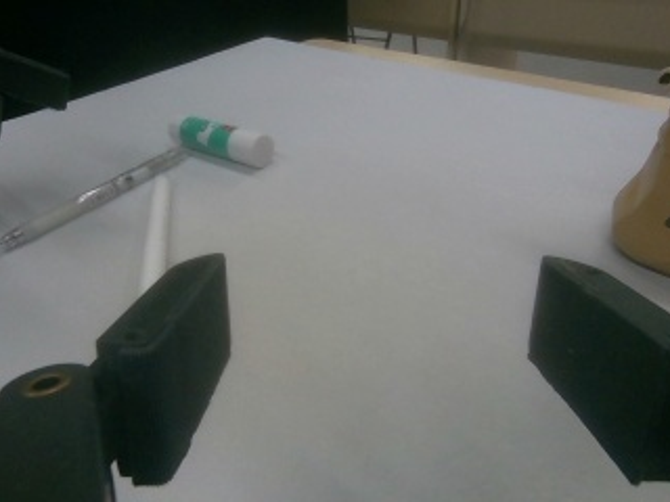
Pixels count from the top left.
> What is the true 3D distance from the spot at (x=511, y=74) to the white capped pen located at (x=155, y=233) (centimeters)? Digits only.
44.9
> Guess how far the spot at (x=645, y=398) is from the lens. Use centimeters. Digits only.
6.8
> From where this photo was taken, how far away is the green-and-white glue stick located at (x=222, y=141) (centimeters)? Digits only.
34.9
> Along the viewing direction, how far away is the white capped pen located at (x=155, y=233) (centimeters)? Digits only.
28.6
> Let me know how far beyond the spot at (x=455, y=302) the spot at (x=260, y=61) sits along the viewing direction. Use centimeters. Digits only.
34.3
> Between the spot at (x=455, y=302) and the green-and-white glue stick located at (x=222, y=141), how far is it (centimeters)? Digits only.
22.0
